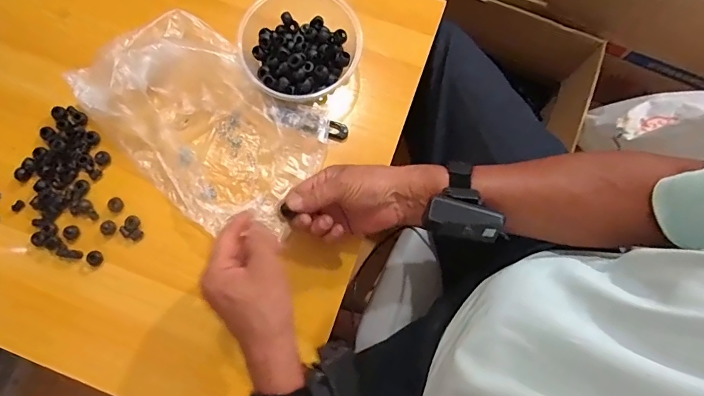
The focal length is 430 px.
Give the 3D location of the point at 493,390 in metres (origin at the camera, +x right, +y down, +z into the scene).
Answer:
(0.099, 0.136, 0.317)

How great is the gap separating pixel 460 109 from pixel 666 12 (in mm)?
511

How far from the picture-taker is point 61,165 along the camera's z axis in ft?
1.63

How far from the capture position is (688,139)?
57.7cm

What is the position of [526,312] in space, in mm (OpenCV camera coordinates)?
(131, 87, 342)

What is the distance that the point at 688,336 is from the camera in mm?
240

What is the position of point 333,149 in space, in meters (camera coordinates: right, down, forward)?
(-0.023, -0.060, 0.532)

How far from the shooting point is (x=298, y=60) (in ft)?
1.66

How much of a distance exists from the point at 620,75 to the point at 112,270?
102.9 cm

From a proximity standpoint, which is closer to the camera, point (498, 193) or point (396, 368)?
point (498, 193)

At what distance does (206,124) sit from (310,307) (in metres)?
0.26

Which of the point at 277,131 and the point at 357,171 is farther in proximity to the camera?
the point at 277,131

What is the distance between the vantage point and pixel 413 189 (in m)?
0.45

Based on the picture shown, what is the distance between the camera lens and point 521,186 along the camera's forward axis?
1.397ft

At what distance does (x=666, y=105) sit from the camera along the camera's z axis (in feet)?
2.33

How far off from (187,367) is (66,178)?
0.27m

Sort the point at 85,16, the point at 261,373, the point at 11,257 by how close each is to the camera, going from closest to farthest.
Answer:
the point at 261,373
the point at 11,257
the point at 85,16

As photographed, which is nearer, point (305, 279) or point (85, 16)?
point (305, 279)

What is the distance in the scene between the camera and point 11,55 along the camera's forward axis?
0.53 meters

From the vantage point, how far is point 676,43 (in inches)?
34.06

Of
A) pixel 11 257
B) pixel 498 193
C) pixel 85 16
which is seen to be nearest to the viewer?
pixel 498 193

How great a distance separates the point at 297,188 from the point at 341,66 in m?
0.17

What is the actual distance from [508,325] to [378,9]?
42.4cm
